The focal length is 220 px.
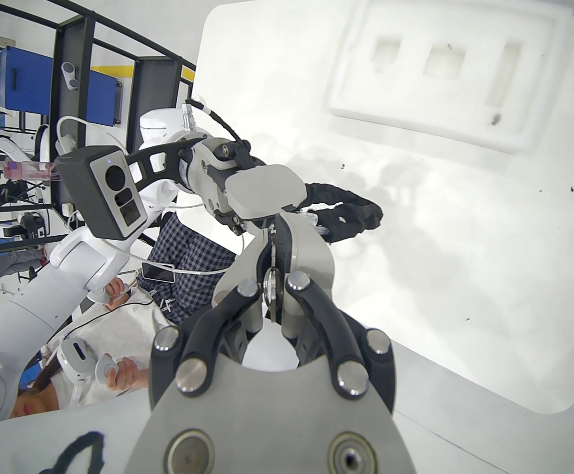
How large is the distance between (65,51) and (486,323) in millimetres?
1476

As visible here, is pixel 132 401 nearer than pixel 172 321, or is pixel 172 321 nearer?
pixel 132 401

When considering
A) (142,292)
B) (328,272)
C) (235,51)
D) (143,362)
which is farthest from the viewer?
(142,292)

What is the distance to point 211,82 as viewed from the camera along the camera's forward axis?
54.2 centimetres

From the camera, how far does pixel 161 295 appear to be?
0.787 m

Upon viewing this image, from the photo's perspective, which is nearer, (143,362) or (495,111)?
(495,111)

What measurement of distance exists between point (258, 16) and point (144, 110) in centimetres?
86.4

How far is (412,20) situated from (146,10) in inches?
81.29

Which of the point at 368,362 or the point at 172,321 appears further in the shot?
the point at 172,321

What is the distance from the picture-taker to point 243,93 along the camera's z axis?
50.1cm

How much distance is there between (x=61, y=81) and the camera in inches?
29.78

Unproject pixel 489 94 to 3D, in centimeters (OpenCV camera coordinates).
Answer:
(30.0, -19.0, 27.8)

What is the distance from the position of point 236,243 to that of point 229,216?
0.403 m

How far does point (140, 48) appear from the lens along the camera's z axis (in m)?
1.502

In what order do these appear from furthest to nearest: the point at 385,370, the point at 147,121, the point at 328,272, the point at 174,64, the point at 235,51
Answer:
the point at 174,64 → the point at 235,51 → the point at 147,121 → the point at 328,272 → the point at 385,370

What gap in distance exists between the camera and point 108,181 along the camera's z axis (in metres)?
0.147

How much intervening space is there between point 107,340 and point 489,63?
1.141 meters

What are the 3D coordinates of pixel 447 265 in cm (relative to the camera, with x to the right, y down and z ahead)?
(28.9, 6.7, 35.7)

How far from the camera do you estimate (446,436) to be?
89.0cm

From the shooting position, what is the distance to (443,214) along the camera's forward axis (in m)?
0.351

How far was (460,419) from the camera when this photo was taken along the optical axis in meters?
0.852

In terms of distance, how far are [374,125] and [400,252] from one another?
0.238m

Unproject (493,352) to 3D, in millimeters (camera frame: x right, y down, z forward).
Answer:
(368, 216, 332)
